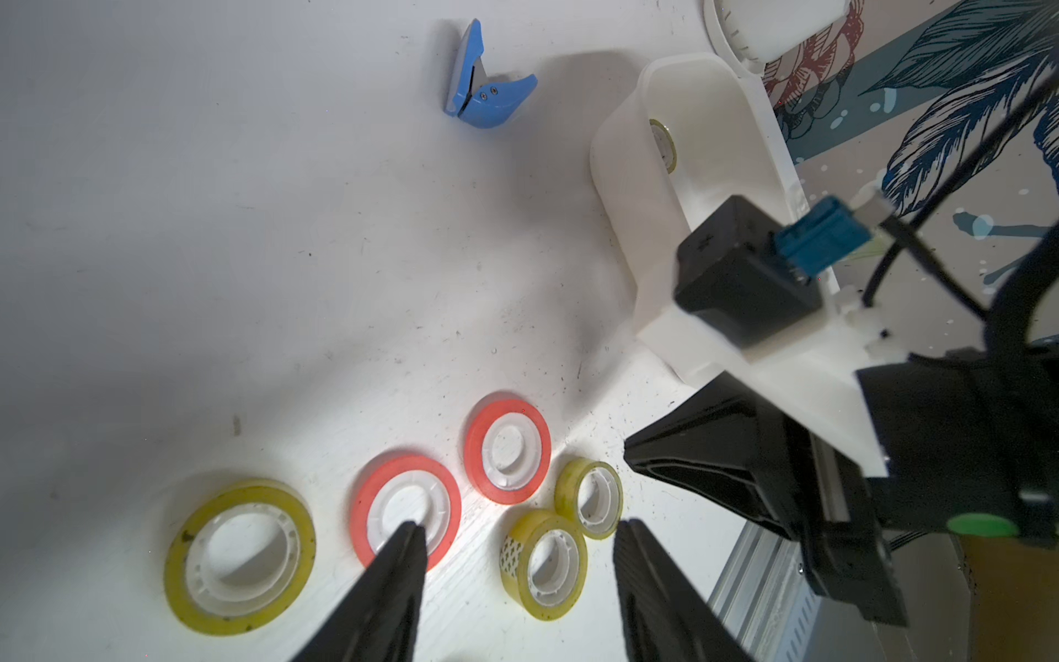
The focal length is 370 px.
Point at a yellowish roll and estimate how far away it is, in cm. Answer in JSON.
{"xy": [542, 553], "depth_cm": 22.5}
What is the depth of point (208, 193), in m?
0.162
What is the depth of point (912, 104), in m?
0.480
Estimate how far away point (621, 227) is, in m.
0.283
